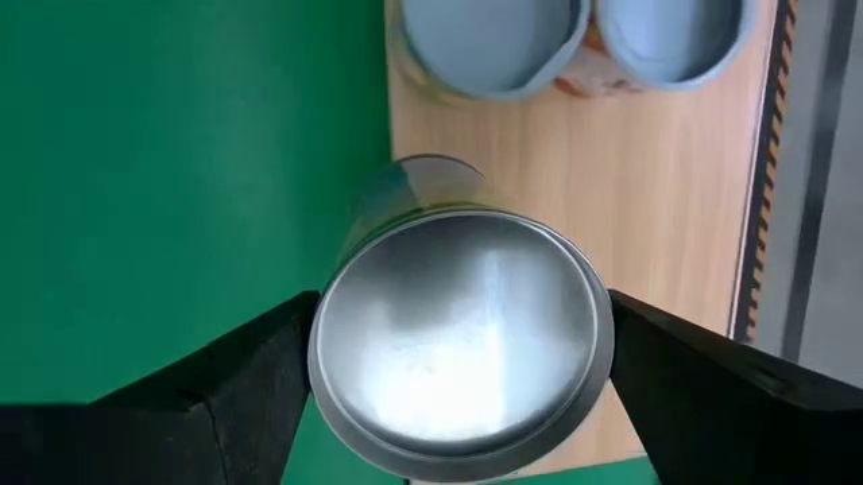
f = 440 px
**Please report the distance between the fingertips and the can seen at (661, 45). Give it in m. Roughly is fine.**
Roughly 0.13 metres

**Left or right of the claw is the grey lid seen at (495, 46)?**
Right

**Using the camera on my hand, how far up or down is the grey lid seen at (495, 46) from where I point, in m? Roughly is fine.**
Up 0.07 metres

**How far does the hand have to reach forward to get level with the grey lid seen at (495, 46), in m? Roughly is fine.**
Roughly 0.07 metres

